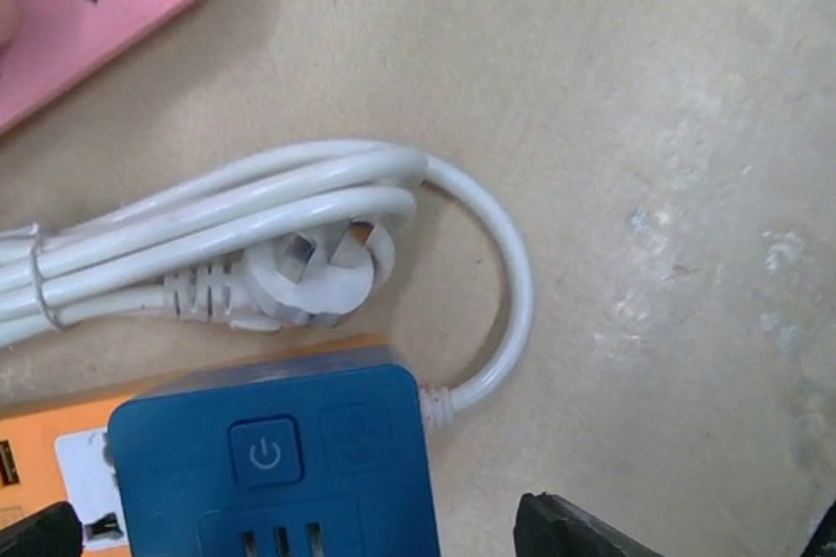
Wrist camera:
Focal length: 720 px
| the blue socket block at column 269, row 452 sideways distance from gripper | 0.6 centimeters to the left |
